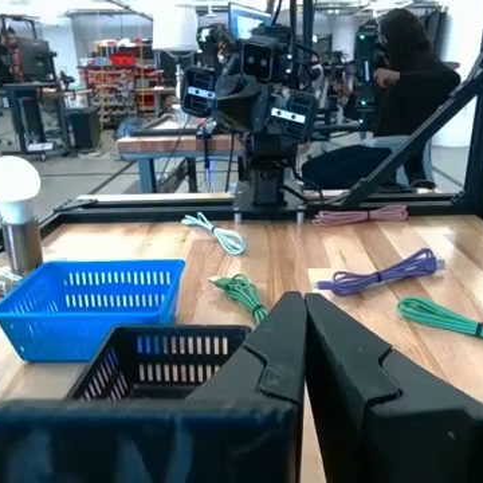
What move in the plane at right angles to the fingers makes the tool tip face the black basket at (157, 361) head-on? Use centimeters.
9.1 left, 13.9 down
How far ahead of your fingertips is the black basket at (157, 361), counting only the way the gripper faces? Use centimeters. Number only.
18.2
